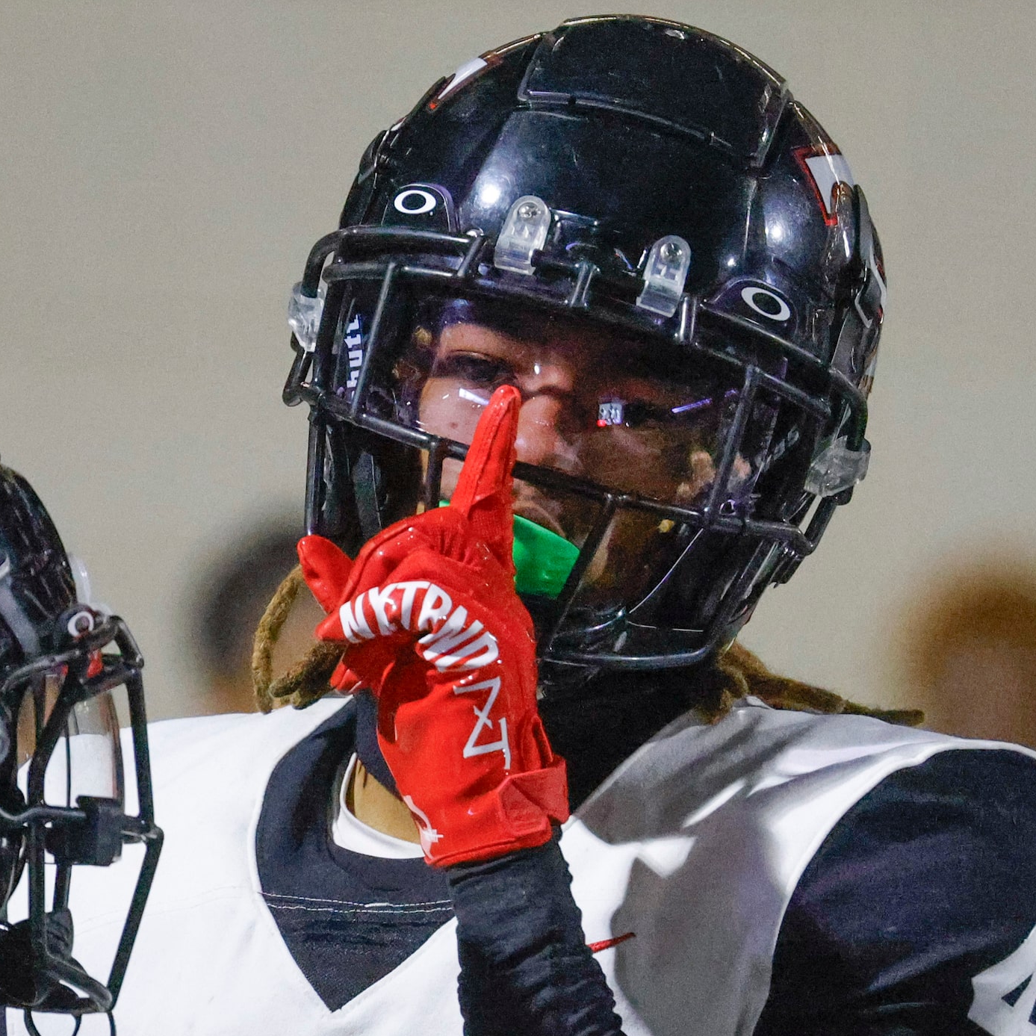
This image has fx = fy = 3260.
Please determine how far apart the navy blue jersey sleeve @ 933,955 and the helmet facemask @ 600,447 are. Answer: 0.9 ft.
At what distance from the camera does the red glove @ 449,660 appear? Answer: 4.6 ft.
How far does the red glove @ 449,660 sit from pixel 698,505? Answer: 0.6 ft.
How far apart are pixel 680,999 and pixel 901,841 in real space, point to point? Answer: 0.4 ft.
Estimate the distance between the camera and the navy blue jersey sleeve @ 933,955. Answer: 4.6 ft.
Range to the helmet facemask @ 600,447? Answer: 4.9 ft.
